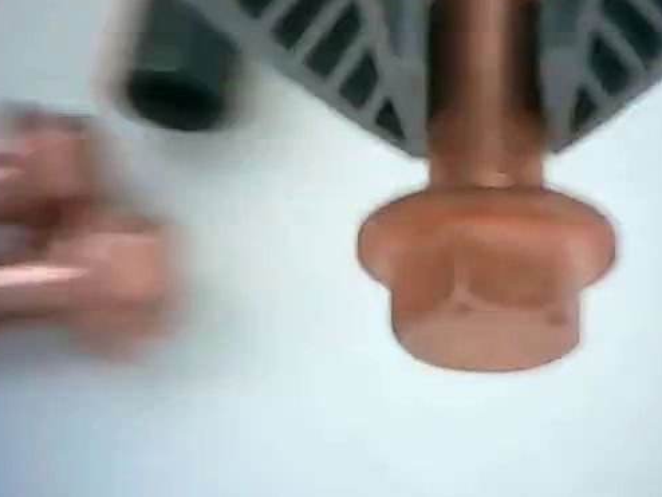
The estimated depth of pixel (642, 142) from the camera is 16.2 cm.
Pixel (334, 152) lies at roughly 16.2 cm from the camera.
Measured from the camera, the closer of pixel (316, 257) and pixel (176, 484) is pixel (316, 257).
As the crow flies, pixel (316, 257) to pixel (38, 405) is 10.4 cm.
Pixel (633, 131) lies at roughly 16.2 cm from the camera.
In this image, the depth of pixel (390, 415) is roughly 19.8 cm.
